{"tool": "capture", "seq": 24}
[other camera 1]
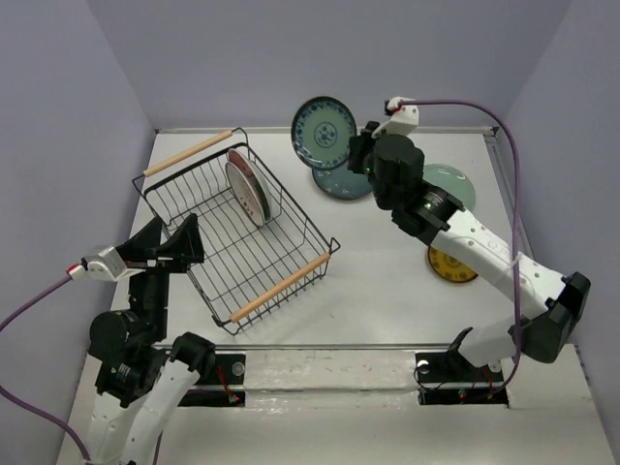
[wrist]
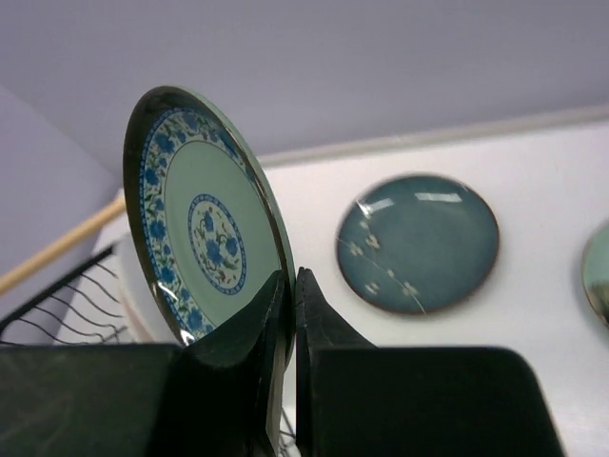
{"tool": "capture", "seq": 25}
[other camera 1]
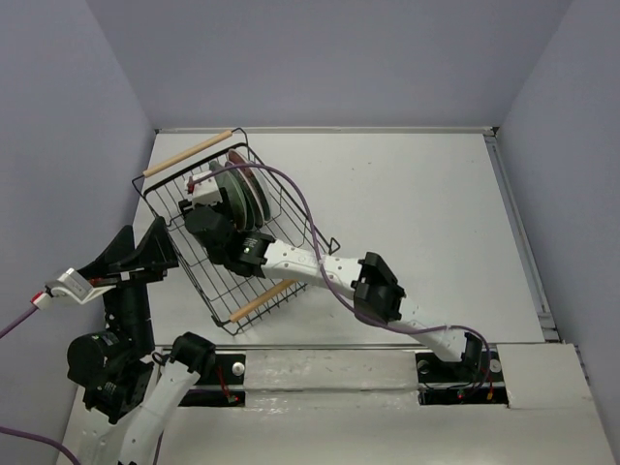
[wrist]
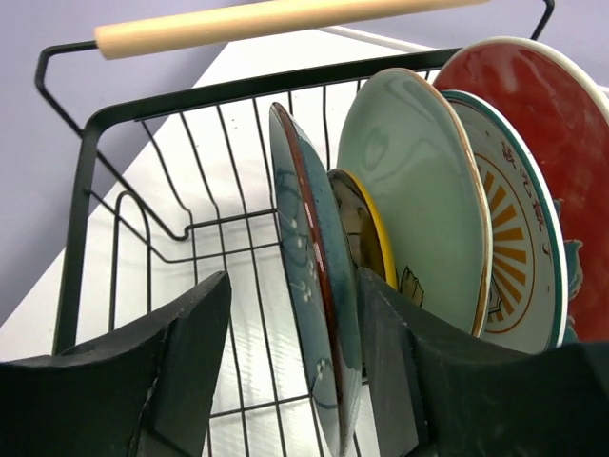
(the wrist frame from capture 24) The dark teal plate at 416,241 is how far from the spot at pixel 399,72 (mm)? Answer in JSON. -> {"estimate_mm": 233}
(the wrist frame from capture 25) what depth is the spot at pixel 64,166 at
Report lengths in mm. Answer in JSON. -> {"estimate_mm": 368}
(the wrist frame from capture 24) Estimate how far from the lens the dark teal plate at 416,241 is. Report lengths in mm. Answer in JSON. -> {"estimate_mm": 521}
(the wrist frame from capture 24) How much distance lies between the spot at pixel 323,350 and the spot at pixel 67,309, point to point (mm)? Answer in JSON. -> {"estimate_mm": 828}
